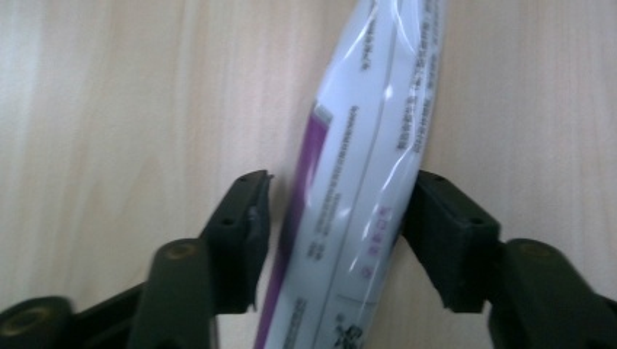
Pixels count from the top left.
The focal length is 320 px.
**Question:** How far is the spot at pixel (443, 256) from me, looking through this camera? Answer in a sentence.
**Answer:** It's 76 mm away.

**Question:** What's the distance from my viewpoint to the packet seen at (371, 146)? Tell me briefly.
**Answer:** About 80 mm.

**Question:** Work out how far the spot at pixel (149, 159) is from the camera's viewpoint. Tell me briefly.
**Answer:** About 124 mm.

